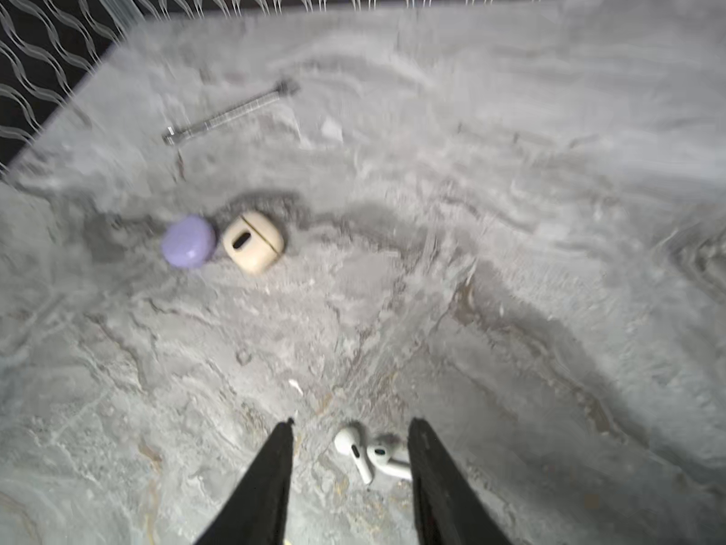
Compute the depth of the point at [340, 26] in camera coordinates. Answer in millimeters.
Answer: Its depth is about 411mm.
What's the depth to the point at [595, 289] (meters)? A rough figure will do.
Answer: I'd say 0.22m.
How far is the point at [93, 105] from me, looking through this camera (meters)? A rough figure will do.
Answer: That's 0.44m.
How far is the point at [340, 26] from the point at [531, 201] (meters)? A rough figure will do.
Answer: That's roughly 0.35m.
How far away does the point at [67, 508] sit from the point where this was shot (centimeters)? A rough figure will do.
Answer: 22cm, roughly.
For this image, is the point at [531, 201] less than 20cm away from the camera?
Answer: Nope
